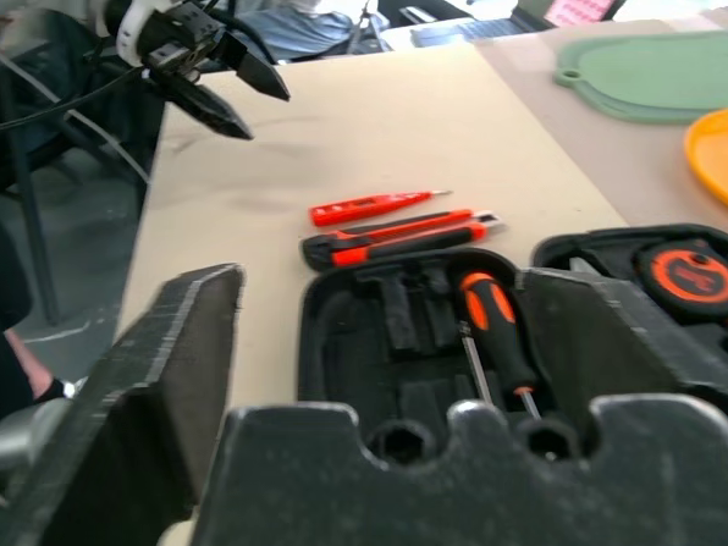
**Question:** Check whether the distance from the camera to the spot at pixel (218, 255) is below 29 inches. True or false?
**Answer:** True

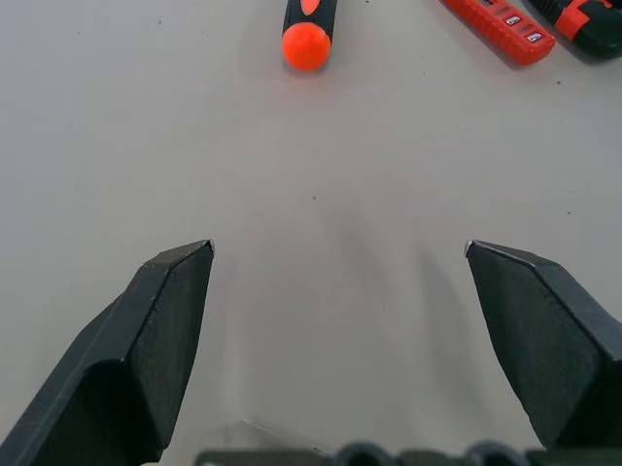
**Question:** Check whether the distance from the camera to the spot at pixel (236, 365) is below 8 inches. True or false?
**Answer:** True

